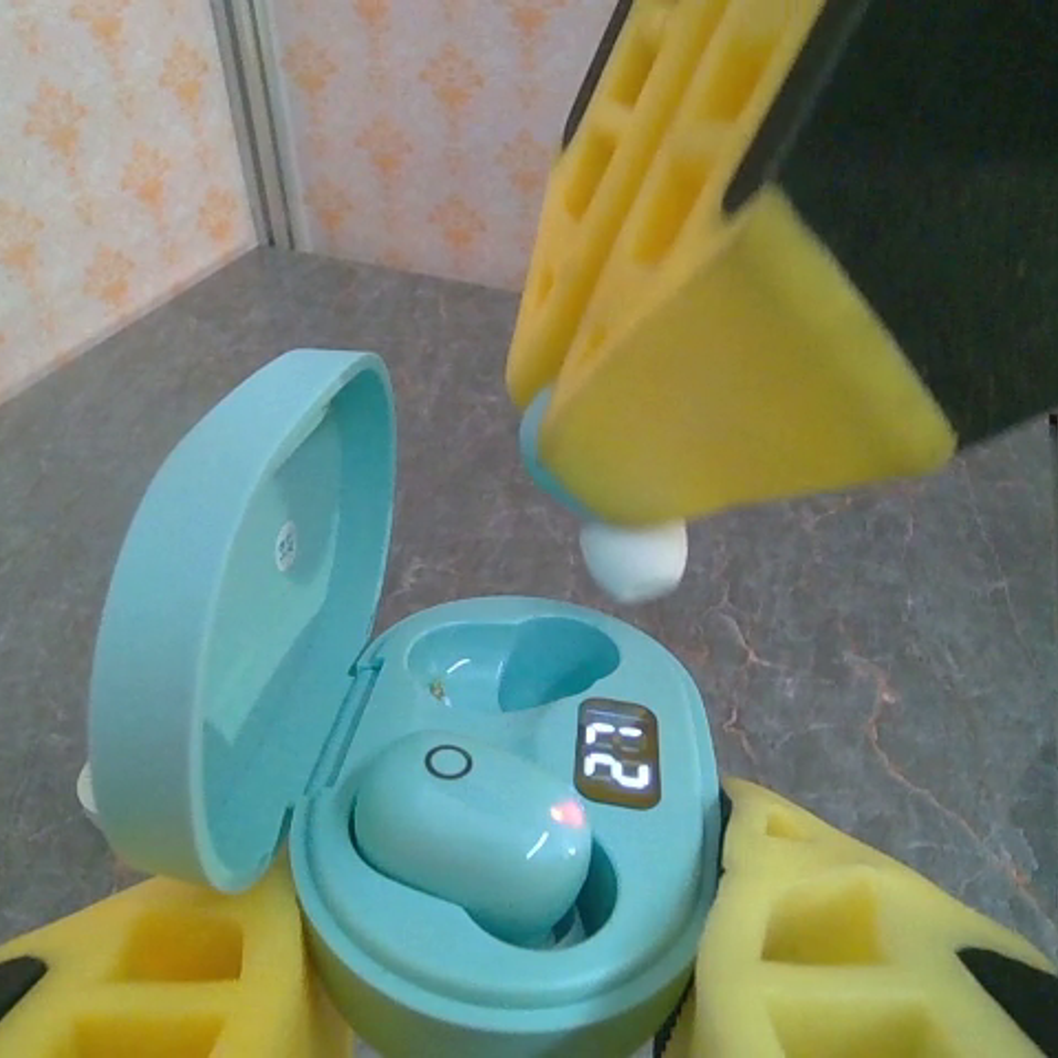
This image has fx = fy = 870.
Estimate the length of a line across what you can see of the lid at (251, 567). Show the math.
True span: about 4.6 cm
Opposite edges: (164, 873), (313, 352)
Apparent span = sqrt((313 - 164)^2 + (873 - 352)^2) = 542 px
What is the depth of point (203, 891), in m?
0.071
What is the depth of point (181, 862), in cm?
6.1
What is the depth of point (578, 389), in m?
0.088
